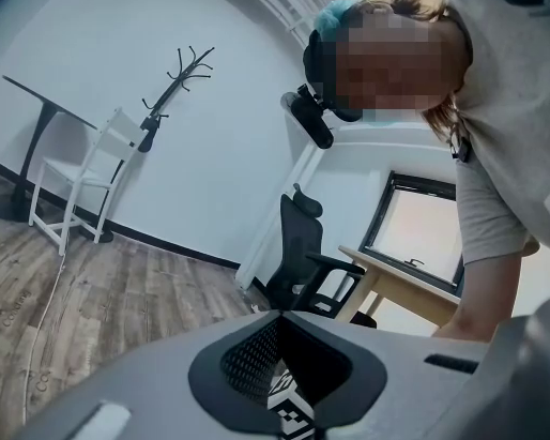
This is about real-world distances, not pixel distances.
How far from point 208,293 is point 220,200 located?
0.926 m

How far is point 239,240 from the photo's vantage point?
187.6cm

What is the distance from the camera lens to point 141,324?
554 mm

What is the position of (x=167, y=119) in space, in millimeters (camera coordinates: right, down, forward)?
(-932, -887, 1155)

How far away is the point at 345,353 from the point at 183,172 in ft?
5.487

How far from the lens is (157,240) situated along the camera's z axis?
4.576ft

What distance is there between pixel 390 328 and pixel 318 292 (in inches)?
26.28

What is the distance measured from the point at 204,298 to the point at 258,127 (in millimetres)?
1697

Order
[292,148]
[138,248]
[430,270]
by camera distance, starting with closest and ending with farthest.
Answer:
[430,270] < [138,248] < [292,148]

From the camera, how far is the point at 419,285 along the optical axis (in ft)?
1.017

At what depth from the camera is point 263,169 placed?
1799mm

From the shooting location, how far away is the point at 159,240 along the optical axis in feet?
4.616

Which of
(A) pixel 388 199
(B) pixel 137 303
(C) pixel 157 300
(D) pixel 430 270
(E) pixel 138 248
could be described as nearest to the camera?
(B) pixel 137 303

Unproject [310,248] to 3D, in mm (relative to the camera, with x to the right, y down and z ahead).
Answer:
(250, 201, 1100)

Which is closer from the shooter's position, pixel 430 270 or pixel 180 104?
pixel 430 270

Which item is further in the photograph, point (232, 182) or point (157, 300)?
point (232, 182)

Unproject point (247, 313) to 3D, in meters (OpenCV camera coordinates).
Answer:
(-0.225, 0.747, 1.172)

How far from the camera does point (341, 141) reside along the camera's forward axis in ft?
5.294

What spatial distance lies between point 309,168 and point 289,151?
397 millimetres

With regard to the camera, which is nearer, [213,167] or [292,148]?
[213,167]

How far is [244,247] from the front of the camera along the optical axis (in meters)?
1.937

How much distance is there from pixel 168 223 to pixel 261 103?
1.557 meters

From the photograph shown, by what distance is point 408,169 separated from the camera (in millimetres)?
1180
